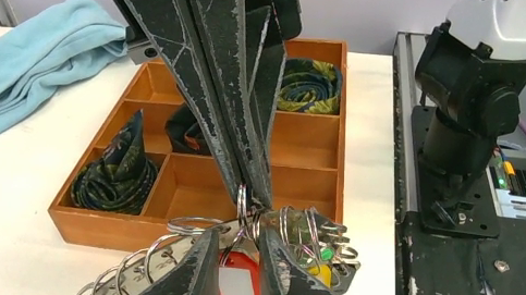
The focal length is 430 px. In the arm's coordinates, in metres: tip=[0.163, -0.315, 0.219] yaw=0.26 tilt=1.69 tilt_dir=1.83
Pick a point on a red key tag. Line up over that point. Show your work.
Red key tag: pixel (239, 275)
Going straight down, the gripper lands at: (238, 245)
Offset right in the image ≈ -0.001 m
Offset up in the image ≈ -0.004 m
Image right, in the arm's axes = (cos(yaw), sin(yaw)) = (cos(0.26), sin(0.26)) = (0.966, 0.257)
Image up, in the arm's axes = (-sin(yaw), cos(yaw)) = (-0.257, 0.966)
Move = offset right · image right + offset up · image up = -0.001 · (0.966, 0.257) + (-0.004) · (-0.257, 0.966) = (0.000, -0.004) m
Goal = tip + move = (0.163, -0.315) + (0.000, -0.004) = (0.163, -0.319) m
Length of the move = √(0.000² + (-0.004)²) = 0.004 m
Lined up already (within 0.02 m)? 0.004 < 0.02, so yes
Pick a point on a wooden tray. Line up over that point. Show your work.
Wooden tray: pixel (306, 140)
Going straight down, the gripper lands at: (238, 245)
Offset right in the image ≈ 0.061 m
Offset up in the image ≈ 0.282 m
Image right, in the arm's axes = (cos(yaw), sin(yaw)) = (cos(0.26), sin(0.26)) = (0.966, 0.257)
Image up, in the arm's axes = (-sin(yaw), cos(yaw)) = (-0.257, 0.966)
Move = offset right · image right + offset up · image up = 0.061 · (0.966, 0.257) + 0.282 · (-0.257, 0.966) = (-0.014, 0.288) m
Goal = tip + move = (0.163, -0.315) + (-0.014, 0.288) = (0.149, -0.027) m
Length of the move = √((-0.014)² + 0.288²) = 0.288 m
Lined up already (within 0.02 m)? 0.288 ≥ 0.02, so no
